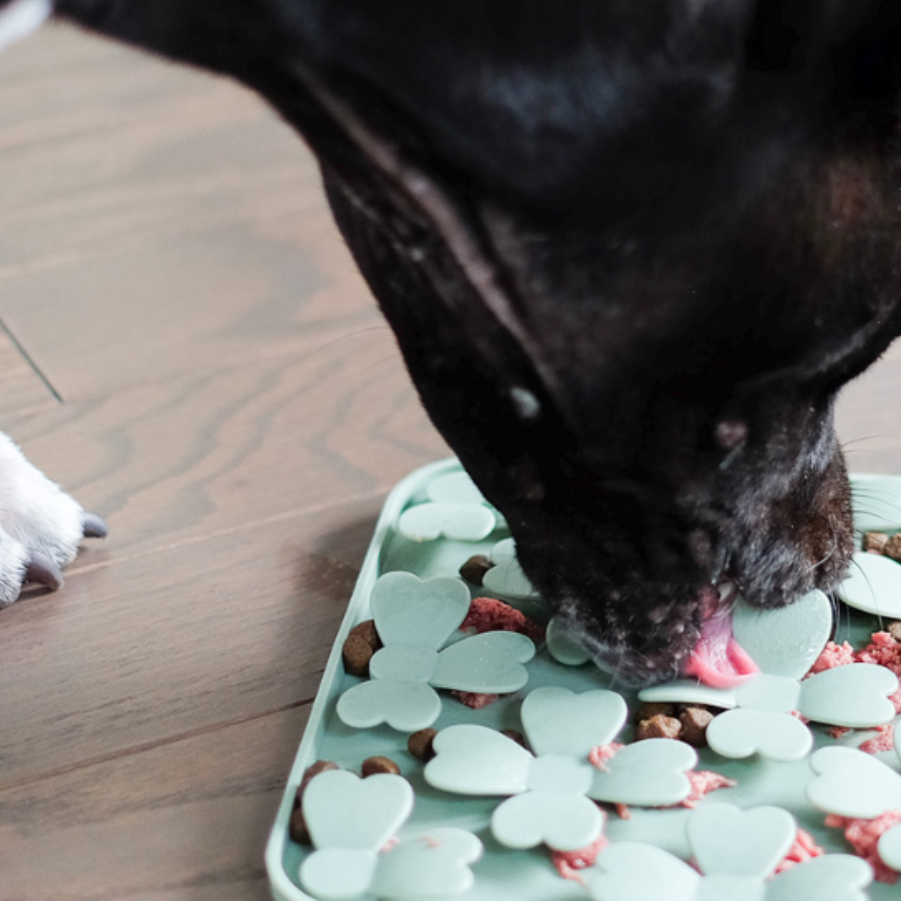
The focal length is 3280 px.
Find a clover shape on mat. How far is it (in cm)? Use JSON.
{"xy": [731, 876], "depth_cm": 71.9}
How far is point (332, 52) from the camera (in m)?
0.67
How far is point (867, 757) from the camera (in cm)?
75.7
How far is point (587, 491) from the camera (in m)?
0.75
